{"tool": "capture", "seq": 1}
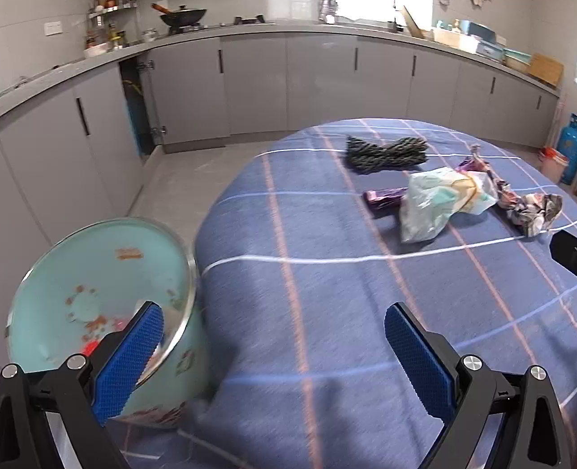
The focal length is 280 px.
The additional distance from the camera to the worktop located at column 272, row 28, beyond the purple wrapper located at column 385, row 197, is 0.998 metres.
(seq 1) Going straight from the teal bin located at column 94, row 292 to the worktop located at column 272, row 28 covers 1.594 metres.
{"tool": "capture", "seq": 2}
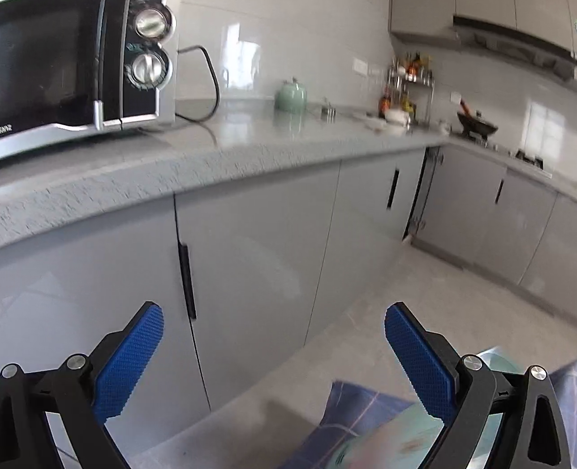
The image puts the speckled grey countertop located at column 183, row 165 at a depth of 0.298 metres.
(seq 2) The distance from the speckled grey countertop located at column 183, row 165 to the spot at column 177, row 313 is 0.250 metres.
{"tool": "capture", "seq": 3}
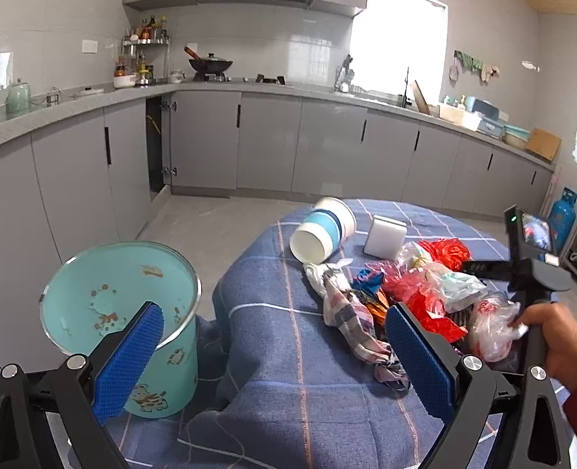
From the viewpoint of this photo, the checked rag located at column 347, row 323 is 0.243 metres away.
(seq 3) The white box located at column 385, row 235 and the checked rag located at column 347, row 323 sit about 0.193 metres from each other.
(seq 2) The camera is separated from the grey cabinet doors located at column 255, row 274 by 0.535 metres.
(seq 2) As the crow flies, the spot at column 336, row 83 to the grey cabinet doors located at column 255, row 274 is 1.291 metres.
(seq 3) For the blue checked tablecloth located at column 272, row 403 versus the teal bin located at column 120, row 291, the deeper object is the teal bin.
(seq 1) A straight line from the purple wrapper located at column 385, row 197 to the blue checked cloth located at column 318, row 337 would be 0.165 metres long.
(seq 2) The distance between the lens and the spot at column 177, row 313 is 0.419 metres.
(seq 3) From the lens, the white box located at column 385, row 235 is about 0.395 metres away.
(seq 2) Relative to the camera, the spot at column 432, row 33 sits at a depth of 1.353 metres.
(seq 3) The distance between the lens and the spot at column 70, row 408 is 0.041 metres.
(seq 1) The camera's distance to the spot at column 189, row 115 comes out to 1.561 metres.
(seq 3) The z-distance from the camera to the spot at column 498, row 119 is 2.042 metres.
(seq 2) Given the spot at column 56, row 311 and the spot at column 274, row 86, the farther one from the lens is the spot at column 274, row 86.
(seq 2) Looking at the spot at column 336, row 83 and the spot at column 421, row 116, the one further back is the spot at column 421, row 116.
